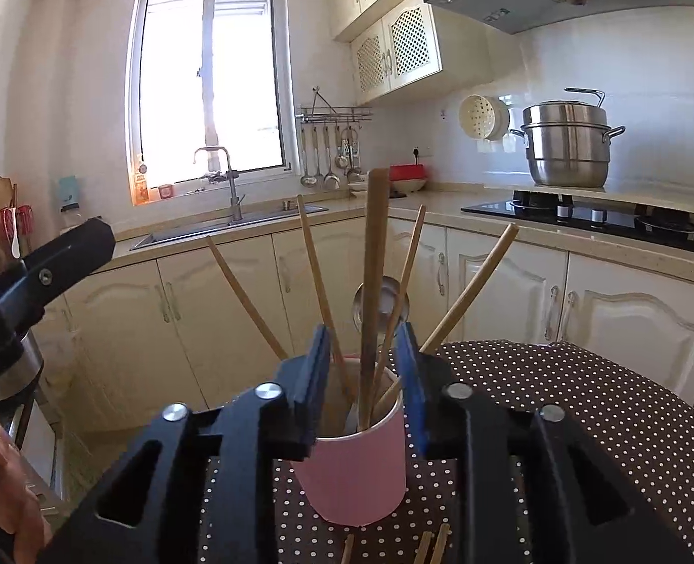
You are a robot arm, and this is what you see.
Tell me if the pink cup located at (357,468) is beyond 8 centimeters from the camera. Yes or no? yes
Ranking the dotted tablecloth located at (590,423) and the hob located at (595,218) by distance from the camera, which comes out farther? the hob
Work out how far the spot at pixel (311,507) is from the camera's viewpoint. Give it in cm. 19.9 centimeters
What's the depth of the spot at pixel (185,348) in this frame, in cm? 104.2 centimeters
